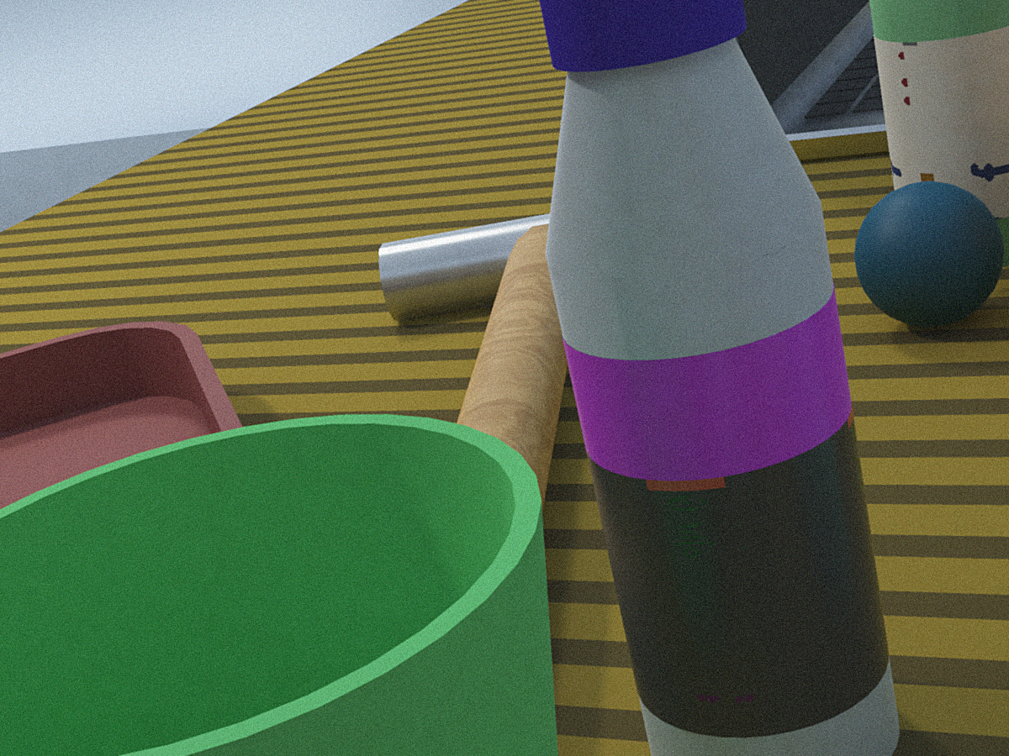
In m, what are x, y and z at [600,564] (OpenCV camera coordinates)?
(0.021, 0.042, 0.374)

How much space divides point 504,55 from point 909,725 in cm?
78.1

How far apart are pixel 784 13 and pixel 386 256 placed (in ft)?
0.793

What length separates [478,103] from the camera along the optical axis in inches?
35.54

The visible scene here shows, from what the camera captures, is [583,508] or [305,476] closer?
[305,476]

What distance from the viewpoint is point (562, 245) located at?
0.258m

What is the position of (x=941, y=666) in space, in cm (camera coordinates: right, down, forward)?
(8.0, 5.3, 30.8)

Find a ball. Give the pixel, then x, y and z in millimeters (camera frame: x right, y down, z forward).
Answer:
(929, 254), at (112, -33, 442)

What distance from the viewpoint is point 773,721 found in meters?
0.272

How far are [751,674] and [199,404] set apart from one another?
0.935 feet

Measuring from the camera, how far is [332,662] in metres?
0.241

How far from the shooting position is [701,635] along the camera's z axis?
26.9cm

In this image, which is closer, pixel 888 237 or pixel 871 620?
pixel 871 620

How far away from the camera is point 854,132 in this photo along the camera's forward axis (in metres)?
0.638

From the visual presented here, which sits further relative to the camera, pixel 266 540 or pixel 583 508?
pixel 583 508

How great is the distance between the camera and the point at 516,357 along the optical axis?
0.438m

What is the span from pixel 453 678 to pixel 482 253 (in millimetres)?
388

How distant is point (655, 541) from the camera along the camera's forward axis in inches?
10.48
